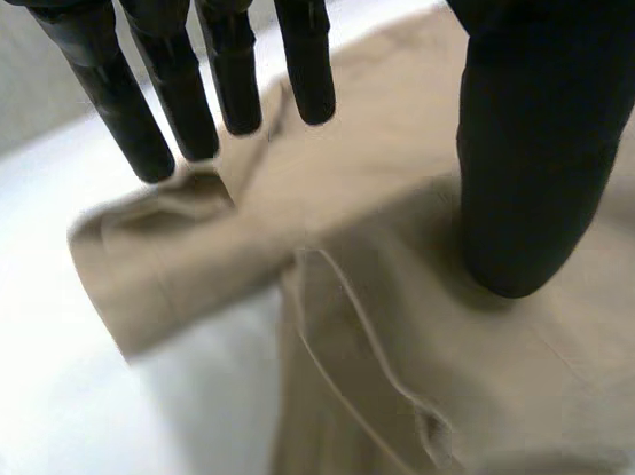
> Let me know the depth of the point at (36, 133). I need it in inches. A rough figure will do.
26 inches, roughly.
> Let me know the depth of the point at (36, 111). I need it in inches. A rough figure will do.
26 inches, roughly.
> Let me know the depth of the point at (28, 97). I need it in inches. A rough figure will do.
25 inches, roughly.
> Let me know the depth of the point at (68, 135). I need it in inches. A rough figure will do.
27 inches, roughly.
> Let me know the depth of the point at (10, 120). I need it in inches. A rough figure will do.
25 inches, roughly.
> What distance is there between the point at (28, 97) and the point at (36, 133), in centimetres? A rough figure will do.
Approximately 5 centimetres.
